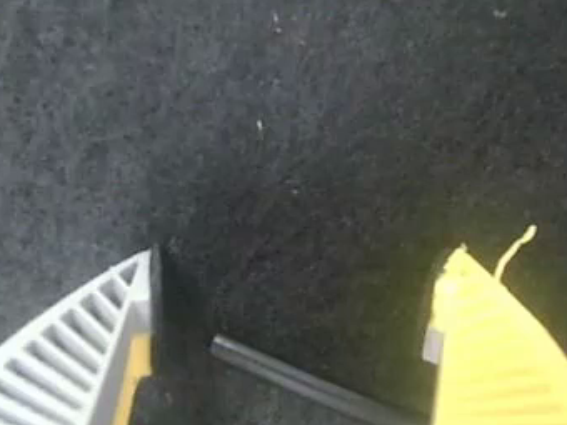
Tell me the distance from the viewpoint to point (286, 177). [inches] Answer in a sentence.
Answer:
The depth of point (286, 177) is 4.7 inches.
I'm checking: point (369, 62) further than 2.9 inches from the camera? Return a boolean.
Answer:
True
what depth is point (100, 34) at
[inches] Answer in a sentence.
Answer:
The range from the camera to point (100, 34) is 4.4 inches.
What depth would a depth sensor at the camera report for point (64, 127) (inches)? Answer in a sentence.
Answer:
Along the camera's viewing axis, point (64, 127) is 4.5 inches out.
